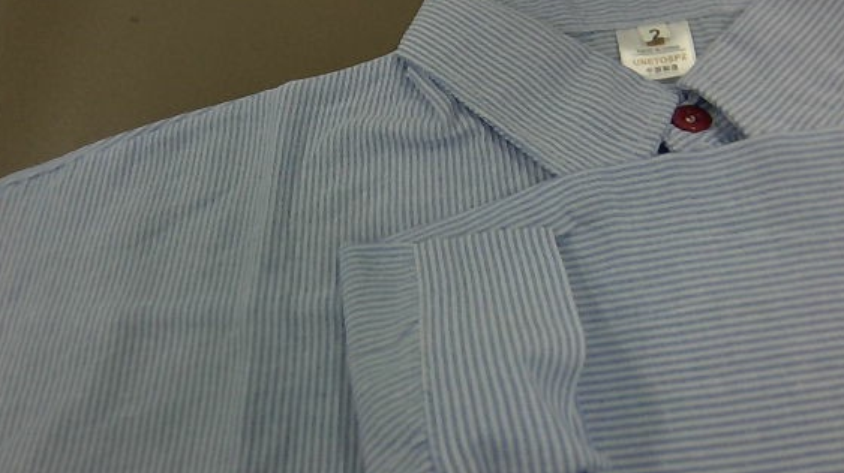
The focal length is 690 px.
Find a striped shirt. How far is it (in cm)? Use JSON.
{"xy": [356, 310], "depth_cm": 21.4}
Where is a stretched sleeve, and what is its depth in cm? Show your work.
Location: (465, 334)
Edges: (359, 412), (575, 381)
Size in the image = sqrt((575 - 359)**2 + (412 - 381)**2) = 218 px
True size ~ 5.9 cm
Distance = focal length * true size / size in the image = 690 * 5.9 / 218 = 18.7 cm
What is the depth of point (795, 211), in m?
0.21
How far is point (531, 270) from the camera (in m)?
0.20
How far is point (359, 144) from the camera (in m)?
0.26
